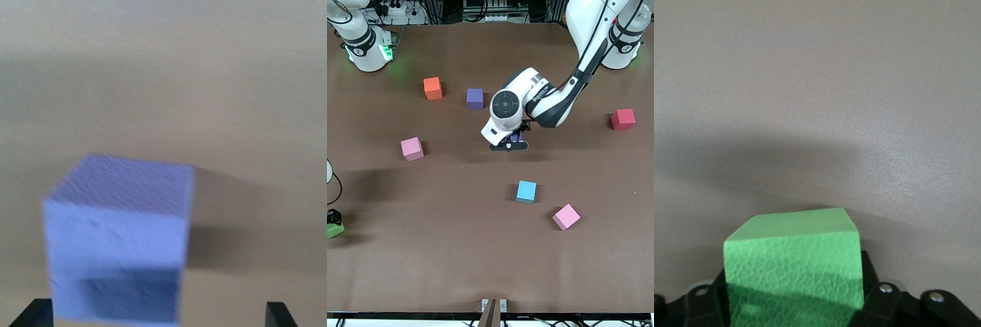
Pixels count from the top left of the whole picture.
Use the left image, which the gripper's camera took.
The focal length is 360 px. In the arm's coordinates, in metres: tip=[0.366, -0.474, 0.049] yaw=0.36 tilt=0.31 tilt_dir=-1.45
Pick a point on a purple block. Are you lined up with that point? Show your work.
Purple block: at (120, 245)
Going straight down, the gripper lands at: (160, 319)
Error right in the image ≈ -0.014 m
Error up in the image ≈ 0.040 m
Image right, in the arm's axes = (cos(yaw), sin(yaw)) = (cos(0.36), sin(0.36)) = (0.936, 0.352)
Image up, in the arm's axes = (-sin(yaw), cos(yaw)) = (-0.352, 0.936)
Move = error right × image right + error up × image up = -0.014 × (0.936, 0.352) + 0.040 × (-0.352, 0.936) = (-0.027, 0.033) m
Goal = tip + move = (0.366, -0.474) + (-0.027, 0.033) = (0.339, -0.441) m
Length of the move = √((-0.027)² + 0.033²) = 0.043 m
Lined up (within 0.02 m)? 0.043 ≥ 0.02, so no
